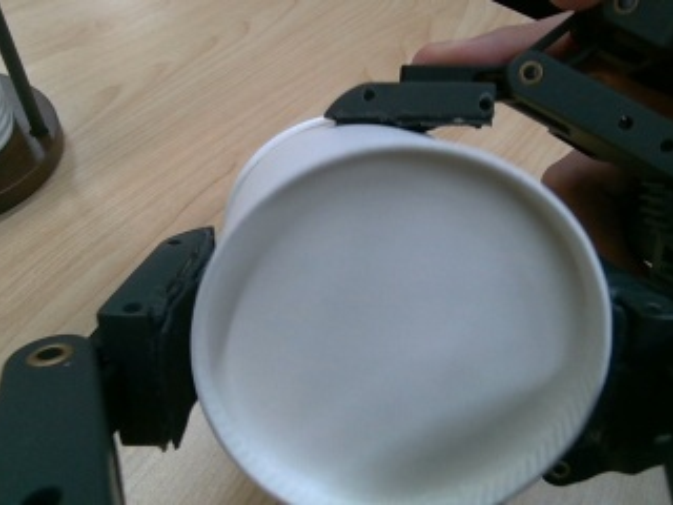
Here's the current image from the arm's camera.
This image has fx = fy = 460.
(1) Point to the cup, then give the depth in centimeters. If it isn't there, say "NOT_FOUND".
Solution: (398, 316), 7.3 cm
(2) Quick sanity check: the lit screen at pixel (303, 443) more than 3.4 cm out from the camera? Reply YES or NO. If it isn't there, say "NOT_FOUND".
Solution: NOT_FOUND
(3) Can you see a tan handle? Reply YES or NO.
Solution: NO
